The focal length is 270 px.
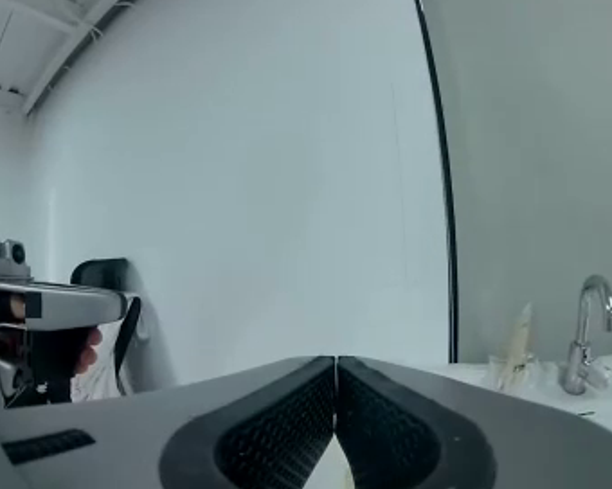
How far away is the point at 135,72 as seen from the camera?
1161mm

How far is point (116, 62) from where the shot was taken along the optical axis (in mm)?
1303

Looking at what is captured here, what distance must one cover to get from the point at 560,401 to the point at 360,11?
1078 mm

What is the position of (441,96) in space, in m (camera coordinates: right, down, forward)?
(0.397, -0.442, 0.680)

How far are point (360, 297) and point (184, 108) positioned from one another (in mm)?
940

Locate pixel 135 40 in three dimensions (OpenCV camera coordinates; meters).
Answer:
(-1.003, -1.140, 1.205)

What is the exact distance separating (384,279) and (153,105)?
1.192 metres

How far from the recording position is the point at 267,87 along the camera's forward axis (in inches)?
30.14

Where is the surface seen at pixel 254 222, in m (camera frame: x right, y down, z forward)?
(-0.149, -0.065, 0.787)

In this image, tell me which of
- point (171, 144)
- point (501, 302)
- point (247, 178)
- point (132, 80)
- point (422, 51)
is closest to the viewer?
point (422, 51)

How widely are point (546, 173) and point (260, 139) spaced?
822mm

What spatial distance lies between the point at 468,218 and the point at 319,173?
0.426 meters

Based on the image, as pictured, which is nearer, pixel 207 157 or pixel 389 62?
pixel 389 62

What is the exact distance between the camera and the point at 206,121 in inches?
34.99

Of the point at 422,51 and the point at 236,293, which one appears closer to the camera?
the point at 422,51

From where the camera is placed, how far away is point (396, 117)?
0.587 metres

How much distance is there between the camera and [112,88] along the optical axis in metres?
1.285

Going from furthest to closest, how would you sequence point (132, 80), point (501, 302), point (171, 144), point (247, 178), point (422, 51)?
point (132, 80) > point (171, 144) > point (247, 178) > point (501, 302) > point (422, 51)

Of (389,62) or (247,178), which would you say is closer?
(389,62)

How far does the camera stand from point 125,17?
1334 mm

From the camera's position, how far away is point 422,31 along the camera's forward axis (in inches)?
22.10

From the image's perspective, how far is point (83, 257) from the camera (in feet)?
4.604

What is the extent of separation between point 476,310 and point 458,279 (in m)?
0.101
